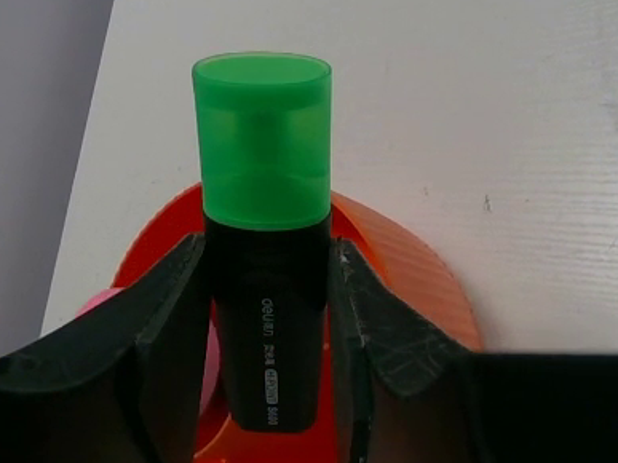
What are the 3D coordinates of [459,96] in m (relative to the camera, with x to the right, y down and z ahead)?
(0.073, -0.066, 0.301)

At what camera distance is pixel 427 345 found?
0.085m

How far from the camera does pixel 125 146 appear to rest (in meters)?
0.445

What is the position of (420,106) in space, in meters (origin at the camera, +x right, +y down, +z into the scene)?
(0.056, -0.063, 0.313)

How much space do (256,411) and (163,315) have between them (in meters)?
0.063

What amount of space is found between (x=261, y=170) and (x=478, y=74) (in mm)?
209

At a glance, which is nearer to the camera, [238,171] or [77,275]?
[238,171]

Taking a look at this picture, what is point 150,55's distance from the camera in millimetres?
450

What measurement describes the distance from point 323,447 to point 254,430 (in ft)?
0.322

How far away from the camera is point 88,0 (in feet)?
1.695

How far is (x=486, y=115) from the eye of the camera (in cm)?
29.2

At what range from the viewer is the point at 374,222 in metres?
0.233

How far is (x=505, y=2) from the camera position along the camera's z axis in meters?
0.296

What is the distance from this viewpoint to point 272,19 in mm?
384

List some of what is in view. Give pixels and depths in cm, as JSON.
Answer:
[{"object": "black marker", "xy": [267, 342], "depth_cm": 14.0}, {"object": "red-orange cup", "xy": [414, 270], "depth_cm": 22.6}]

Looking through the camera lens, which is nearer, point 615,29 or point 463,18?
point 615,29

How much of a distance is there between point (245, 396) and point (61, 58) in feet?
1.434

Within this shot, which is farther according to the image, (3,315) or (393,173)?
(3,315)
